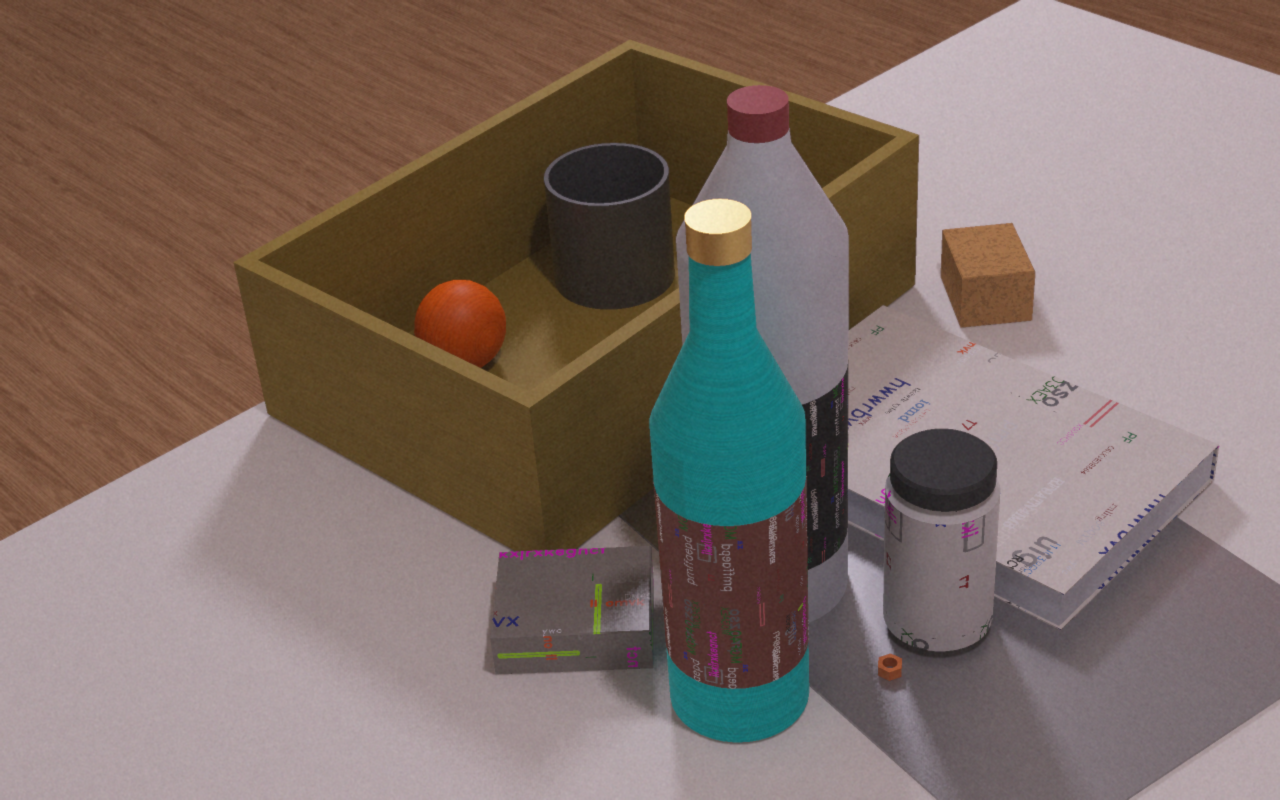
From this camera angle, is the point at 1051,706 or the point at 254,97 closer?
the point at 1051,706

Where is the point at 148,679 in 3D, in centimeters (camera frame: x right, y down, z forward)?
(-27.8, 15.8, 107.6)

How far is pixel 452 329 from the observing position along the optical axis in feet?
4.10

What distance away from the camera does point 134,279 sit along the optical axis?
265.2 centimetres

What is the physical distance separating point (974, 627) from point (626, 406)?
24.3cm

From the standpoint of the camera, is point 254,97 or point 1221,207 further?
point 254,97

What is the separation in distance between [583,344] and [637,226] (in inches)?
3.51

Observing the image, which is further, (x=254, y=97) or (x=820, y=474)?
(x=254, y=97)

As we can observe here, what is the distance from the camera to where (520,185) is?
1.37 meters

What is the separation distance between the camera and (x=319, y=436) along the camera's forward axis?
1.24 metres

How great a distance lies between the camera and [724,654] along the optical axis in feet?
3.18

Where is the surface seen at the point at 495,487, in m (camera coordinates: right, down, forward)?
(-0.085, 0.052, 1.121)

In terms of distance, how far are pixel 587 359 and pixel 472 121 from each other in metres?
1.94

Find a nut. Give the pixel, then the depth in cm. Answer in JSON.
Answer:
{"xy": [891, 662], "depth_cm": 104.2}

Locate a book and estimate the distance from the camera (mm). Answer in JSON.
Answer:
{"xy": [1046, 445], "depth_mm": 1147}

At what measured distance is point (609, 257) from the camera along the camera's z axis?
1315 mm

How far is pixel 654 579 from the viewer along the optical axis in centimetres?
111.6

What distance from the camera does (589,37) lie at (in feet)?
10.43

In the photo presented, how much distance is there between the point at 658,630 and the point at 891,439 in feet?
0.64
